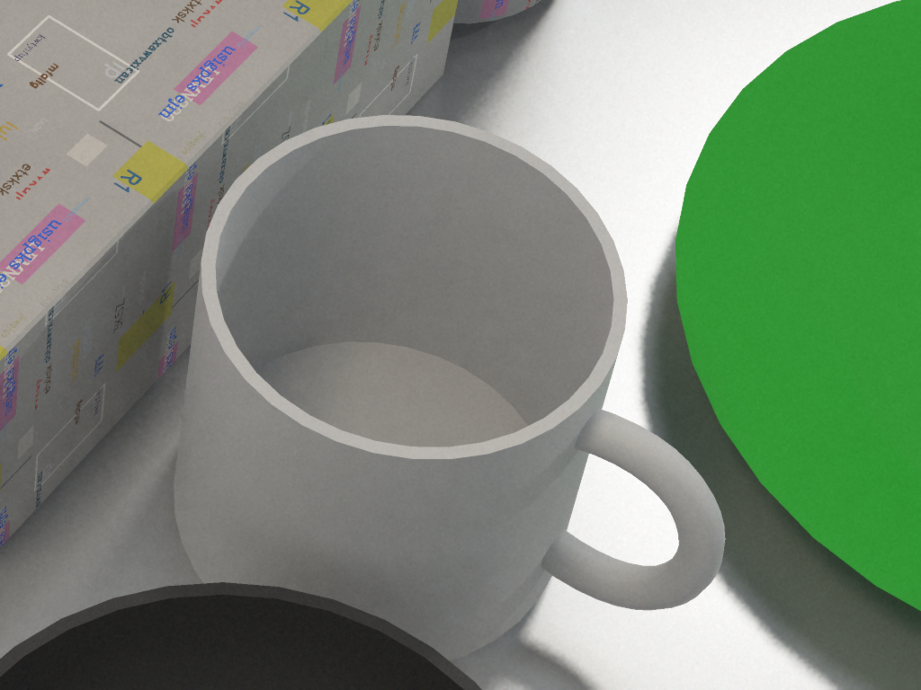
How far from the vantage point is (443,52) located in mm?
879

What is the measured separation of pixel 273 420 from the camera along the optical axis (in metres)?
0.72

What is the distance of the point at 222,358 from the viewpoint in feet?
2.39

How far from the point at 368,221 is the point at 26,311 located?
0.09 m

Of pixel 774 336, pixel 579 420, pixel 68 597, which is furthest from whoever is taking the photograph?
pixel 774 336

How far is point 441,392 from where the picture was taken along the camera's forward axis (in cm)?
82.7

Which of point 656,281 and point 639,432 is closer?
point 639,432

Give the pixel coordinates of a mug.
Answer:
(416,347)

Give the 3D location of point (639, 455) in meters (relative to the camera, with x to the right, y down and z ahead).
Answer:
(0.037, 0.023, 0.738)

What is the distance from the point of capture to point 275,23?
78.9cm

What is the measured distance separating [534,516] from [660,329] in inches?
4.30

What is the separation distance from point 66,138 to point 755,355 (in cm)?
17.6

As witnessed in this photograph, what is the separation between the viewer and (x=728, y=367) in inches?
32.46

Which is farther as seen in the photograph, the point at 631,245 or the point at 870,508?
the point at 631,245

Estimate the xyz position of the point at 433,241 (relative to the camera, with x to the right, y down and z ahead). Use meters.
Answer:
(-0.006, -0.024, 0.799)

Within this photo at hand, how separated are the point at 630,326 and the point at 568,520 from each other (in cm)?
7.8

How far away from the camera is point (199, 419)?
0.76m

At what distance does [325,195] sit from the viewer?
0.78m
